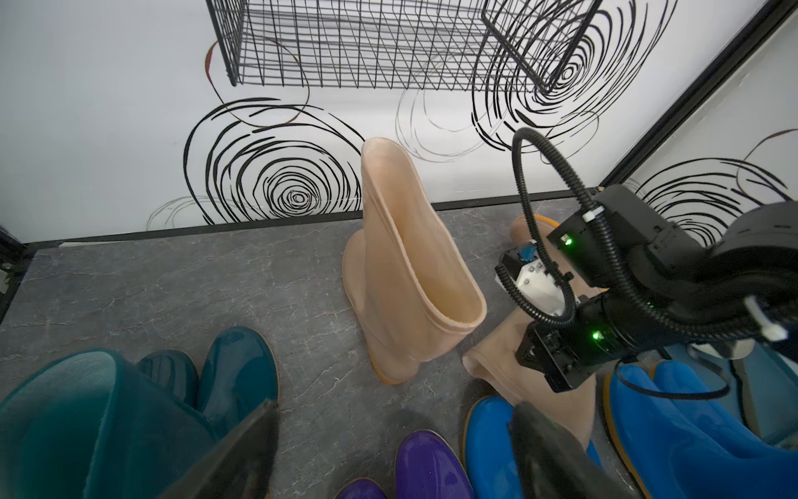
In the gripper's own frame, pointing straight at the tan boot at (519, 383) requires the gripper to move down.
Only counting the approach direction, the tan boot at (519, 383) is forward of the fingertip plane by 7 in.
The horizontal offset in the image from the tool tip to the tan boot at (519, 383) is 6 in right.
